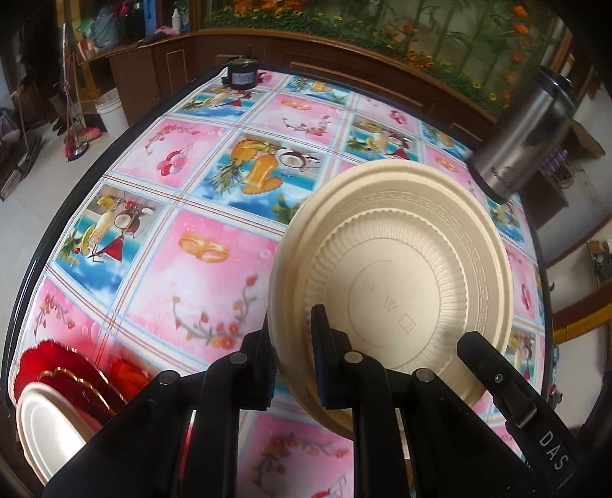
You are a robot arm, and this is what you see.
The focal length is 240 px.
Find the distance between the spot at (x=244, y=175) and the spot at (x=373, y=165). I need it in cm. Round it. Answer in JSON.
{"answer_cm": 18}
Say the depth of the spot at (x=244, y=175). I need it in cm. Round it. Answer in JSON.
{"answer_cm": 26}
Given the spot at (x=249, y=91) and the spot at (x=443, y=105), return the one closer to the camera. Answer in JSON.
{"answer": "spot at (x=249, y=91)"}
